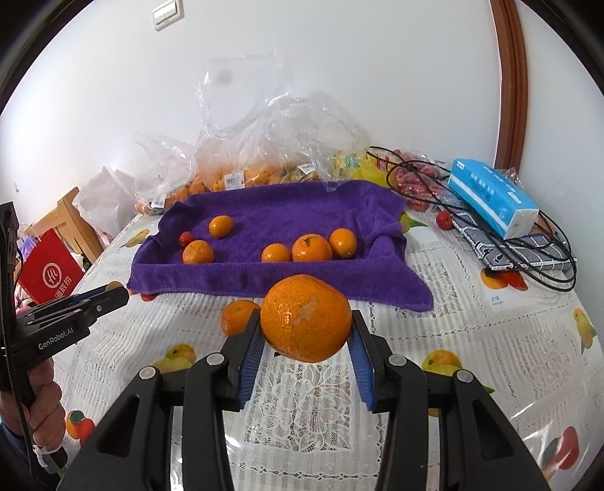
Q: If the large orange mandarin at <305, 316> is ranked as less distant from the camera than the blue tissue pack at <495, 198>, is that ranking correct or wrong?
A: Correct
Q: Which side of the large orange mandarin at <305, 316> needs a block so the blue tissue pack at <495, 198> can't slide sideways into it, left or right, from the camera's view?
A: Right
Q: A vertical partition drawn in the image halfway between the large orange mandarin at <305, 316> and the blue tissue pack at <495, 198> splits the picture in two. Which part holds the large orange mandarin at <305, 316>: right or left?
A: Left
Q: If the camera's near clipping plane were pushed steadily outward, which of the large orange mandarin at <305, 316> or the blue tissue pack at <495, 198> would get clipped first?
A: The large orange mandarin
